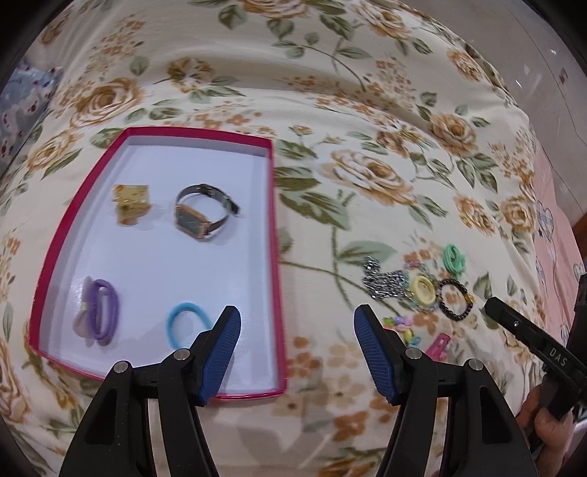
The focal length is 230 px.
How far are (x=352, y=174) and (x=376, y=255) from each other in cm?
13.2

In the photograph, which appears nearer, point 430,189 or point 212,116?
point 212,116

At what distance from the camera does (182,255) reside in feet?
0.604

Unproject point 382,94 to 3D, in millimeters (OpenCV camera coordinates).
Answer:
(205, -341, 425)

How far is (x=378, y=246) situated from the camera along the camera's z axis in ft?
0.820

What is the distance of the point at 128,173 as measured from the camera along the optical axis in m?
0.215

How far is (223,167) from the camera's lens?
26.3 cm

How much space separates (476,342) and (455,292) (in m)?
0.077

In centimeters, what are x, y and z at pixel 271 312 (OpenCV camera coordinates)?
(-1.8, 6.0, 17.6)

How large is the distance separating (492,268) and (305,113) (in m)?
0.451

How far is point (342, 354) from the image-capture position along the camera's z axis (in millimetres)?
166

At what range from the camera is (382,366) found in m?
0.072

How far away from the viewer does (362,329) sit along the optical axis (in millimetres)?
102

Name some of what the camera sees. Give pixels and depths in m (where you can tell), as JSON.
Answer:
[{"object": "purple hair tie", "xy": [100, 312]}, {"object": "red-rimmed white tray", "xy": [270, 228], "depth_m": 0.210}, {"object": "blue hair tie", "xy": [187, 325]}, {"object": "wristwatch", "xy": [202, 213]}]

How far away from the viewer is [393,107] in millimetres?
449

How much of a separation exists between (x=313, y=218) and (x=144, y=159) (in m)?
0.231

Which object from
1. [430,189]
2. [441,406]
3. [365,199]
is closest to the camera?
[441,406]

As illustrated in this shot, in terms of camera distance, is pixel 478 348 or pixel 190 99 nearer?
pixel 478 348
